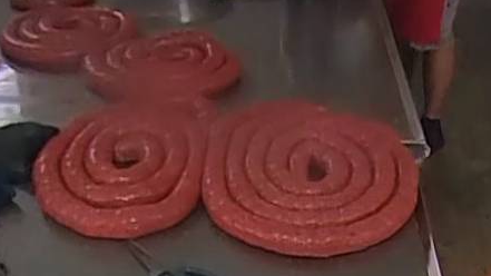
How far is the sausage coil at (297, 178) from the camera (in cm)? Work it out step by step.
Edge pixels: (201, 178), (419, 178)
Actual size ≈ 31.7 cm
Size in the image = 419 - 201 = 218 px
Focal length ≈ 650 px
Depth = focal length × actual size / size in the image = 650 × 31.7 / 218 = 94.5 cm
